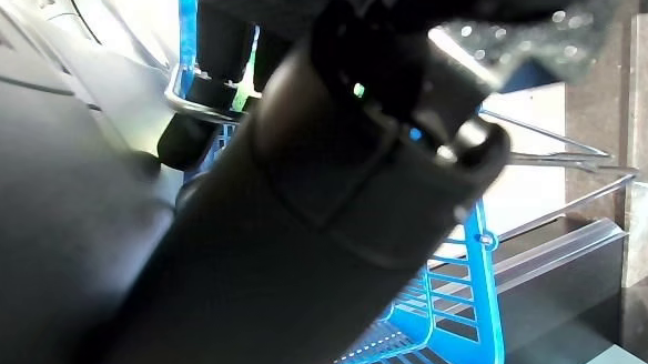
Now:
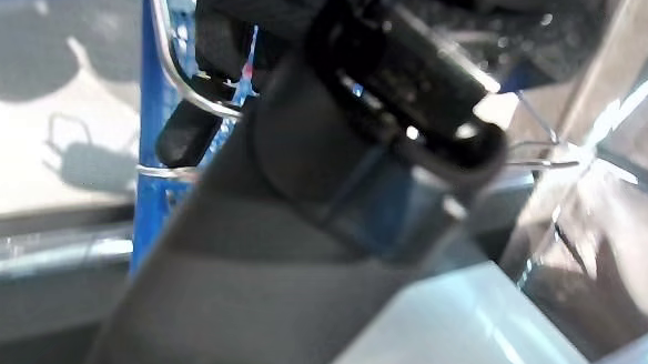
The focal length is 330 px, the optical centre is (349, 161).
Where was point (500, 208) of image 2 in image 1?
[598, 273]
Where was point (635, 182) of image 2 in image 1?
out of view
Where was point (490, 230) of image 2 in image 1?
[598, 304]
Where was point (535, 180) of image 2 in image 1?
[624, 231]
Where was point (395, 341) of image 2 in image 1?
out of view
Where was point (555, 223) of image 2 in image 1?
out of view
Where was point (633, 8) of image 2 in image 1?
[646, 34]
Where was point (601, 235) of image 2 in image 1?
out of view
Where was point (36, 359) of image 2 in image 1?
out of view
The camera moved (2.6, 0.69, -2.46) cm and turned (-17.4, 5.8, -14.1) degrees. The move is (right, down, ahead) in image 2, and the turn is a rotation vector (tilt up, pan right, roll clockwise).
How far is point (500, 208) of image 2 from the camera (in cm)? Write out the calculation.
Same point in image 1: (598, 273)
Lens distortion: small
Corrected for the turn = (598, 273) rotated by (17.4, -5.8, 14.1) degrees = (516, 211)
Parallax in x = 516 − 500 = 16 px
Pixels from centre = 516 − 349 = 167 px
Depth = (focal length × move right − pixels from centre × move ahead) ÷ parallax = (330 × 2.6 − 167 × (-2.46)) ÷ 16 = (858 − (-410.82)) ÷ 16 = 1268.82 ÷ 16 = 79.3 cm
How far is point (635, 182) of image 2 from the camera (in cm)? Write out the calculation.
Same point in image 1: out of view, so can't triangulate
Depth by eye ≈ 78.9 cm
